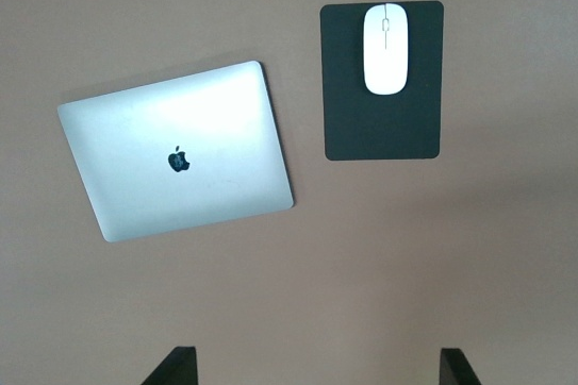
### Would the mouse have to move leftward in the image to sit directly above or below the silver laptop?
yes

### A vertical line sweeps across the photo from right to left. Which does it reach last, the silver laptop or the mouse?
the silver laptop

### When grasped by the same hand, would the silver laptop stick out further from the fingers than the mouse?
yes

### Sliding a ruler held flat across the picture from its bottom edge upward, which of the silver laptop or the mouse does the ruler reach first?
the silver laptop

### Suppose a life-size photo of the silver laptop is scaled to the real-world size of the mouse. Does it get enlarged?
no

### Sliding a ruler held flat across the picture from its bottom edge upward, which of the silver laptop or the mouse does the ruler reach first?
the silver laptop

